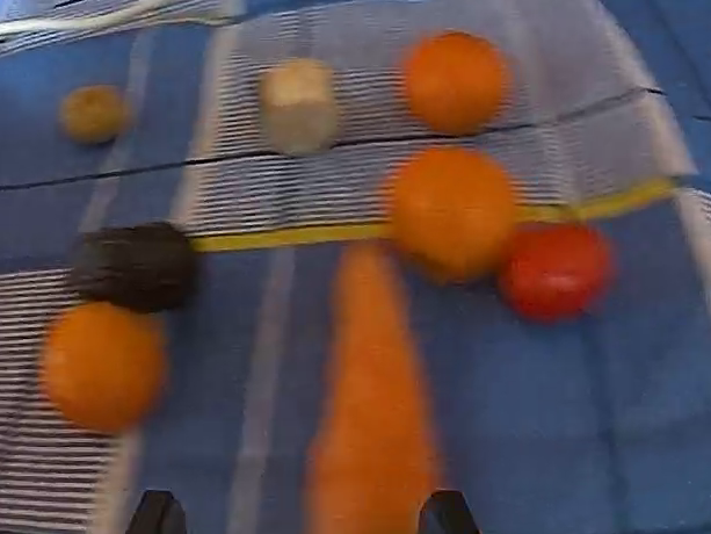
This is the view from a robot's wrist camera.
Prompt: What's the orange at pixel (106,353)'s width? Use a full sentence.
Response: The width across the orange at pixel (106,353) works out to 3.5 centimeters.

Prompt: Estimate how far from the lens the orange at pixel (106,353) is. Use a full sentence.
Response: The orange at pixel (106,353) lies at roughly 18.7 centimeters from the camera.

Prompt: How much is the distance from the carrot at pixel (370,469) to the orange at pixel (106,353)? Use a full sentence.
Response: The Euclidean distance from the carrot at pixel (370,469) to the orange at pixel (106,353) measures 8.0 centimeters.

